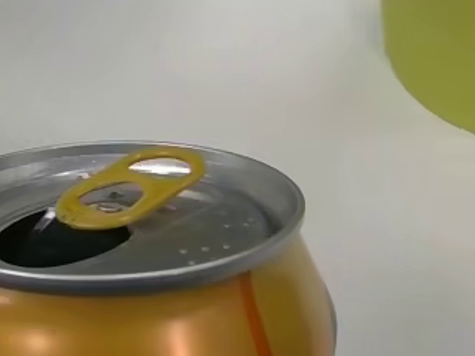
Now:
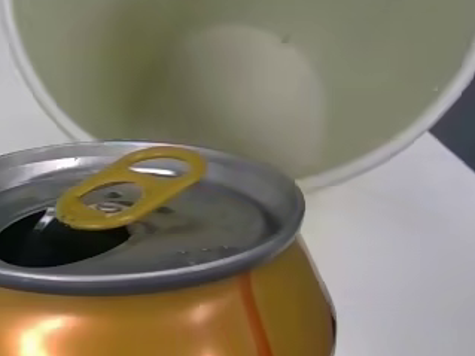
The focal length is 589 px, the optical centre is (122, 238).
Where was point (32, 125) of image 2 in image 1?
[250, 44]
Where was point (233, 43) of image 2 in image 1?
out of view
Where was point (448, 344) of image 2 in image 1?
out of view
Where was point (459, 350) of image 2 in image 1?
out of view
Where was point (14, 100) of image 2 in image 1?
[229, 20]
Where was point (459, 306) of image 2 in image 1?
out of view
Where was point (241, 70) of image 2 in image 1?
out of view
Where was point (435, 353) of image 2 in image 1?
out of view
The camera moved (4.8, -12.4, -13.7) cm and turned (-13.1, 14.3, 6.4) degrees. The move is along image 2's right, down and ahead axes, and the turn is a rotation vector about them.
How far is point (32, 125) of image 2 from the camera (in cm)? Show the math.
Same point in image 1: (250, 44)
Lens distortion: small
Corrected for the turn = (250, 44) rotated by (13.1, -14.3, -6.4) degrees = (74, -122)
Shift in y = -122 - 125 = -247 px
Pixels from centre = -122 - 238 = -360 px
Depth = (focal length * move down - pixels from centre * move ahead) / shift = (589 * (-12.4) - (-360) * (-13.7)) / (-247) = (-7303.6 - 4932) / (-247) = -12235.6 / (-247) = 49.5 cm
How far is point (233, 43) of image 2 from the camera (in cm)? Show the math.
Same point in image 1: out of view, so can't triangulate
Estimated depth: about 44.6 cm
